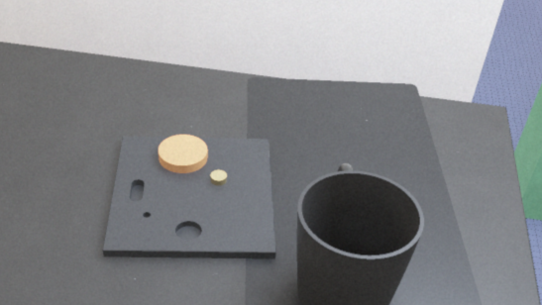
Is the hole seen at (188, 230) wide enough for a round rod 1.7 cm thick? Yes
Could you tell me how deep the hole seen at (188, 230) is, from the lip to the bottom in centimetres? Approximately 0.7 cm
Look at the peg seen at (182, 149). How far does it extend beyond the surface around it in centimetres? Approximately 1.0 cm
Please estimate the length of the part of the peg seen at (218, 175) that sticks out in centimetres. Approximately 0.7 cm
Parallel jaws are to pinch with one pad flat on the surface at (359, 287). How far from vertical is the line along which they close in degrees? Approximately 85°
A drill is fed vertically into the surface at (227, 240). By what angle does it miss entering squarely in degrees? Approximately 0°
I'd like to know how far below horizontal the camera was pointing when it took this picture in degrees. Approximately 39°
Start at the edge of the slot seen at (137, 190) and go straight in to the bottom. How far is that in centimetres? Approximately 0.8 cm
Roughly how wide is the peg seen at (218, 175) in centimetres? Approximately 1.5 cm
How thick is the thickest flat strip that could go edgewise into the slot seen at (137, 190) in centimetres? Approximately 1.2 cm
